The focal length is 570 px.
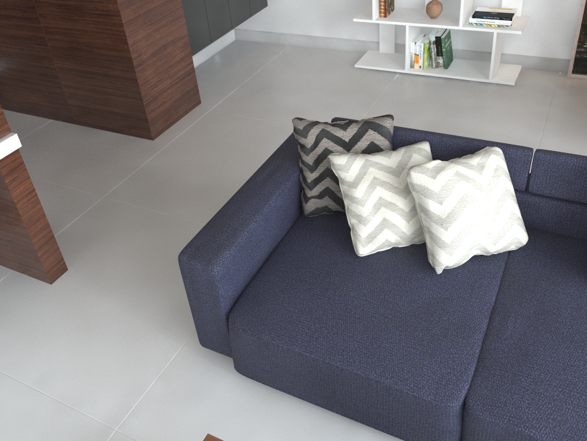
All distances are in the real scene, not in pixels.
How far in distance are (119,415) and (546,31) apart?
350 cm

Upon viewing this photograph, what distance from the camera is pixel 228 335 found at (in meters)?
2.15

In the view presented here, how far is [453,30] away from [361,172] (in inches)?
95.7

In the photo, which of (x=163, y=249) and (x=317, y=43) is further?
(x=317, y=43)

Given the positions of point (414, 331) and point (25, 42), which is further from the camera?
point (25, 42)

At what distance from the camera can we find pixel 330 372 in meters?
1.88

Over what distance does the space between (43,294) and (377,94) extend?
246cm

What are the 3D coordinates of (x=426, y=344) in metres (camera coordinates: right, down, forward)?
(0.42, 0.39, 1.87)

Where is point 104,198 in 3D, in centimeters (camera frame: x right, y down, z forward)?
(-106, -12, 322)

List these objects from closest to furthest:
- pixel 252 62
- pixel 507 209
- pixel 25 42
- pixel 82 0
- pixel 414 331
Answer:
pixel 414 331 < pixel 507 209 < pixel 82 0 < pixel 25 42 < pixel 252 62

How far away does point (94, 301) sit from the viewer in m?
2.58

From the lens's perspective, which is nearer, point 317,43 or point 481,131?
point 481,131

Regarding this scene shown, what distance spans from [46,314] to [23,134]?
1874mm

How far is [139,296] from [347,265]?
1.00 meters

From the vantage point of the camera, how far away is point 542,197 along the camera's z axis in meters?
2.18

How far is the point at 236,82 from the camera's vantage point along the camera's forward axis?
4.29m

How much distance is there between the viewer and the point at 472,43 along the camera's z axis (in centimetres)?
410

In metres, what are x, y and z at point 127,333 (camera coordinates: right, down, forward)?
(-0.69, 0.47, 2.42)

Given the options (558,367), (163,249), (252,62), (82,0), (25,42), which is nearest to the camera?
(558,367)

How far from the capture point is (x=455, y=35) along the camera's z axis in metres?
4.12

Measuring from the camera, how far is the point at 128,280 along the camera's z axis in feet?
8.78

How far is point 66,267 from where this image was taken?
2.75 meters

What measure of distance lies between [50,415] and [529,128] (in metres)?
2.90
